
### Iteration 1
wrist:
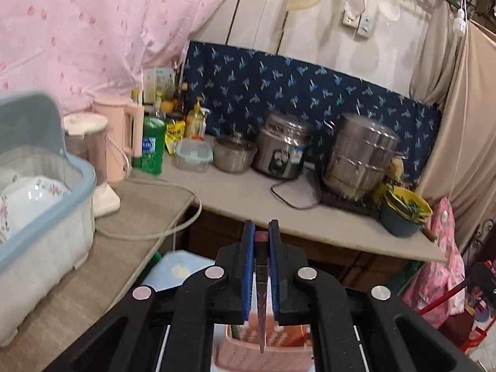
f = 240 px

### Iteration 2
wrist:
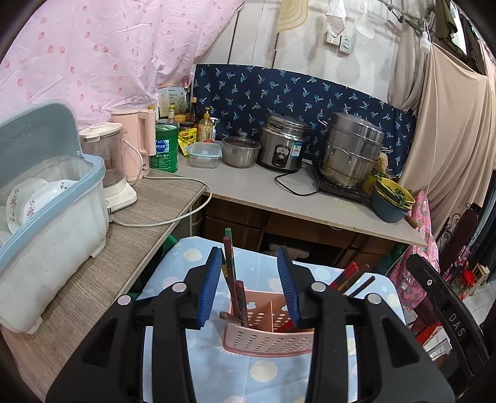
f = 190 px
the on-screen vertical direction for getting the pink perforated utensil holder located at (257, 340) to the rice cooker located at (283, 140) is up
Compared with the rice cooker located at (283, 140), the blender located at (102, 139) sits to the left in the photo.
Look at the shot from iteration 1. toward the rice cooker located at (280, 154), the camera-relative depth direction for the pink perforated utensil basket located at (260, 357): farther
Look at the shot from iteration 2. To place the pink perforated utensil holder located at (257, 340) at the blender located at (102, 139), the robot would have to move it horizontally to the left in the image.
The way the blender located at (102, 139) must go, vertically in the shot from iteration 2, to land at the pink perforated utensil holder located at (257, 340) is down.
